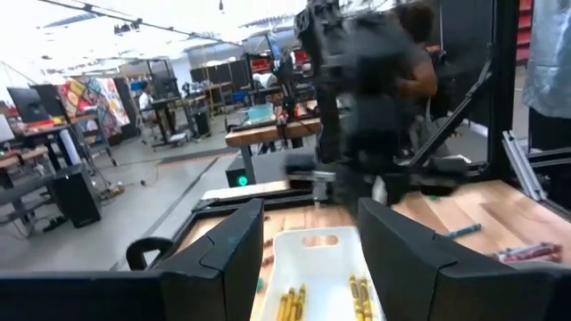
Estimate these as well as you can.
What lateral correction lines the TCP up with the white plastic bin located at [318, 267]? Round it. right by 4 centimeters
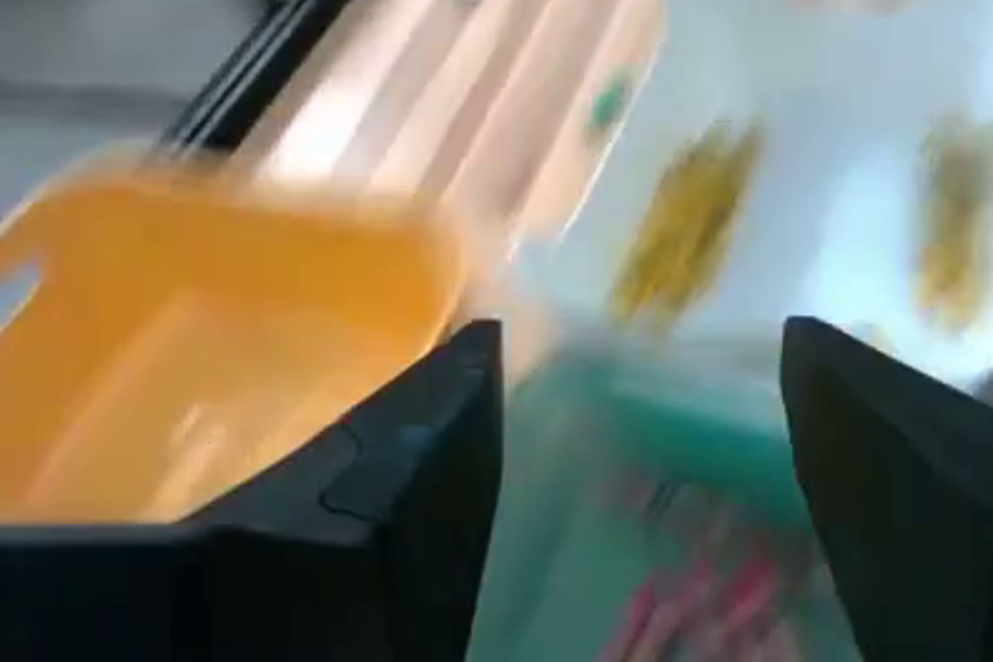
What lateral correction lines the TCP up with the orange bin located at [179, 314]? Round it. left by 19 centimeters
